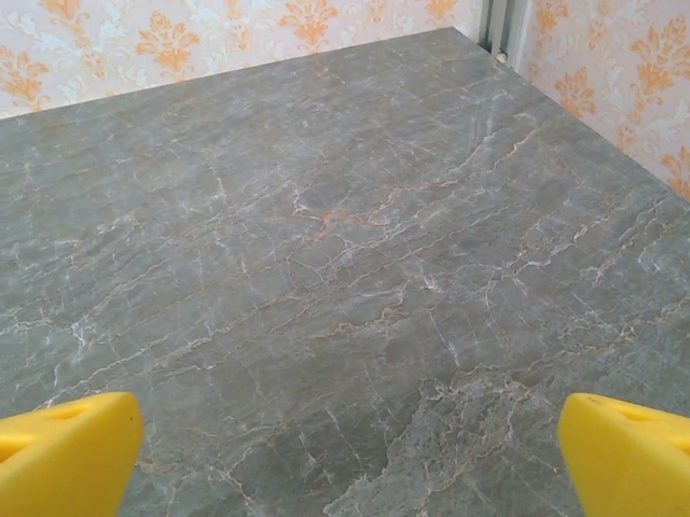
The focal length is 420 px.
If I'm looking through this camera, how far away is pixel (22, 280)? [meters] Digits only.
0.253

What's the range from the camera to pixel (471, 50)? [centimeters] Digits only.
41.9

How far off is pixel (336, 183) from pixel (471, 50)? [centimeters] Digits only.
24.2

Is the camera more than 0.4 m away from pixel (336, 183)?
no

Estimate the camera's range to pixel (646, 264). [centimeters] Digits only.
21.8

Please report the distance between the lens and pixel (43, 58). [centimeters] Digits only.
39.1

